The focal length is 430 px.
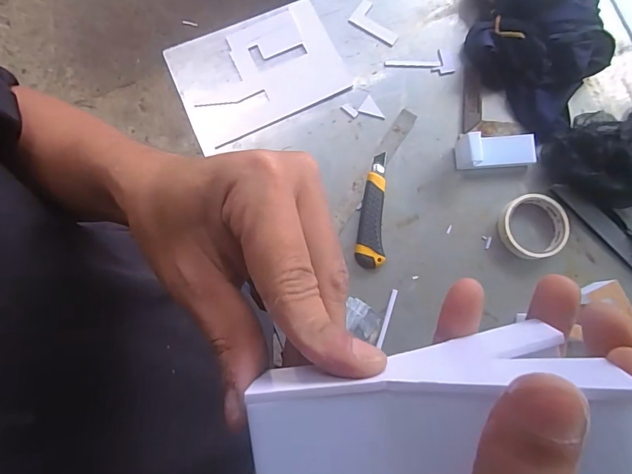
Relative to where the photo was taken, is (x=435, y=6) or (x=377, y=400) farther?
(x=435, y=6)

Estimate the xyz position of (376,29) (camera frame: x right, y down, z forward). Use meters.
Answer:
(0.099, -0.337, 0.681)

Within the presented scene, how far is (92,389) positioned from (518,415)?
211 mm

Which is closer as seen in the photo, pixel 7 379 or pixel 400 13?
pixel 7 379

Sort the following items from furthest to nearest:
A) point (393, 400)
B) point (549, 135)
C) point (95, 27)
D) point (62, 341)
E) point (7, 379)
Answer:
point (95, 27), point (549, 135), point (62, 341), point (7, 379), point (393, 400)

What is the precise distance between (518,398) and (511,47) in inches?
26.60

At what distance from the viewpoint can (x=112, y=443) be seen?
23.1 cm

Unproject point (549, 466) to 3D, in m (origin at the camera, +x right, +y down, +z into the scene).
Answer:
(0.055, 0.054, 0.104)

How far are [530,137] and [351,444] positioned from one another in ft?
2.00

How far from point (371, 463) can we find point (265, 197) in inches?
3.69

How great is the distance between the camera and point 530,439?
0.11m

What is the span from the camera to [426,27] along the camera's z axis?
68.5 cm

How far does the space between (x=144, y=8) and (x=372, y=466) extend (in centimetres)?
182.8

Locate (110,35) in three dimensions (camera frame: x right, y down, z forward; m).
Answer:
(-0.696, -0.684, 1.427)

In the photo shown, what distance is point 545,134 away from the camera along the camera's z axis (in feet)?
2.11

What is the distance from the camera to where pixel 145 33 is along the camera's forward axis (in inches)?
57.79

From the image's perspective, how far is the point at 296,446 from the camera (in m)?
0.14

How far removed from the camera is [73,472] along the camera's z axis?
207mm

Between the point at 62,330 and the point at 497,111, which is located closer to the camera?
the point at 62,330

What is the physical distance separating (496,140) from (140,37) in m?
1.30

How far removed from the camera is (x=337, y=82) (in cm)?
66.1

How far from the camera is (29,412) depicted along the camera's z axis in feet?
0.65

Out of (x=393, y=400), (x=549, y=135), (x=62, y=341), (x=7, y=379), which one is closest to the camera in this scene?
(x=393, y=400)
